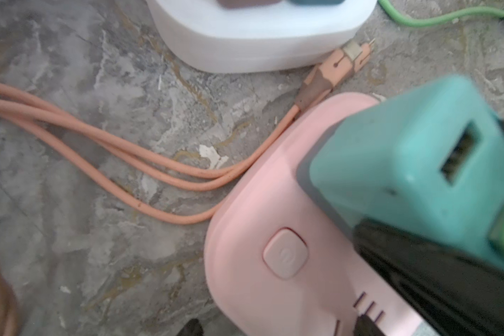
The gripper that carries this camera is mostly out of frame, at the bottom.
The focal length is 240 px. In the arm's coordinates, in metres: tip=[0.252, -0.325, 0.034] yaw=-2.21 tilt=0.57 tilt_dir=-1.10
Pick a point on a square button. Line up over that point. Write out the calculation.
Square button: at (284, 253)
Where the gripper would land: (276, 330)
Offset right in the picture ≈ 0.001 m
Offset up in the picture ≈ 0.029 m
Picture right, in the arm's axes = (cos(yaw), sin(yaw)) = (cos(-2.21), sin(-2.21)) = (-0.597, -0.803)
Picture up, in the arm's axes = (-sin(yaw), cos(yaw)) = (0.803, -0.597)
Move = offset right × picture right + offset up × picture up = 0.001 × (-0.597, -0.803) + 0.029 × (0.803, -0.597) = (0.023, -0.018) m
Goal = tip + move = (0.252, -0.325) + (0.023, -0.018) = (0.275, -0.343) m
Distance to move = √(0.023² + (-0.018)²) = 0.029 m
Lined up before the move (within 0.02 m)? 0.029 ≥ 0.02, so no
